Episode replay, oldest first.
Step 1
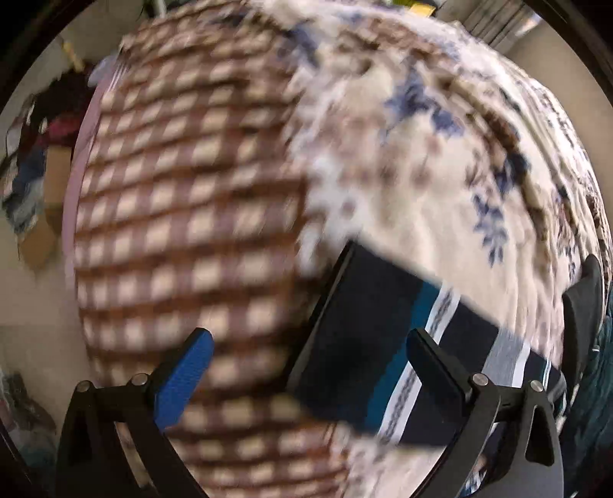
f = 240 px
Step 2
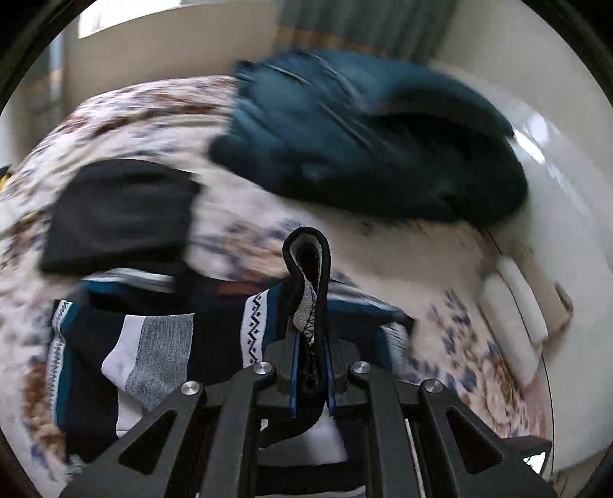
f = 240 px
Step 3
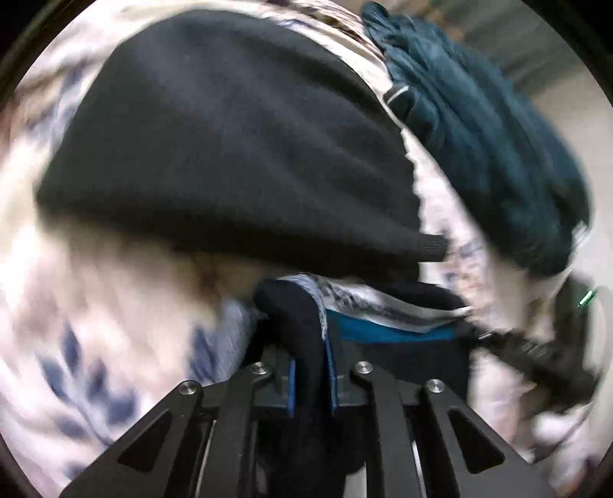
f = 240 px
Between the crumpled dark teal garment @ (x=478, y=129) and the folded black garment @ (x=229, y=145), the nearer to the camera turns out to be the folded black garment.
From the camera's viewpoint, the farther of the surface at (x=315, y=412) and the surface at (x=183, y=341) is the surface at (x=183, y=341).
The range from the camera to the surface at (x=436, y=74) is 0.302 meters.
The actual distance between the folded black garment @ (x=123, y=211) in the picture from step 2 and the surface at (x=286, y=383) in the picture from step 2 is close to 0.302 meters.
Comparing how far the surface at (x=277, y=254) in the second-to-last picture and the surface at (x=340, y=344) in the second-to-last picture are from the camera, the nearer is the surface at (x=340, y=344) in the second-to-last picture.
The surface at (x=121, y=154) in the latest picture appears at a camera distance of 0.067 meters.
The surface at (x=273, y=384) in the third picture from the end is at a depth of 0.137 meters.
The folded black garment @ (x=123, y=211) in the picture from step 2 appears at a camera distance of 0.234 meters.
